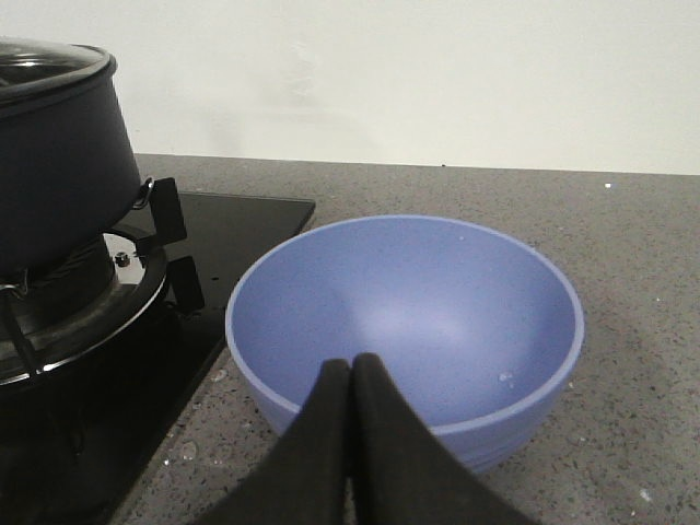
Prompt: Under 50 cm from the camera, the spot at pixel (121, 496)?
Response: Yes

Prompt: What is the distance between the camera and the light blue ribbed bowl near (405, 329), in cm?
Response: It's 29.4 cm away.

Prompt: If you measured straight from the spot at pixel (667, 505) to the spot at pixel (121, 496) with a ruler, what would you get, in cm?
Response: ~22.9 cm

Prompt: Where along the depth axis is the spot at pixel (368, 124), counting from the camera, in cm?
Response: I'd say 54.5 cm.

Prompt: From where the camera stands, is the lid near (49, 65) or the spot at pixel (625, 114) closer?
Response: The lid near (49, 65) is closest.

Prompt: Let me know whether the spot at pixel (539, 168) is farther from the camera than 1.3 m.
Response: No

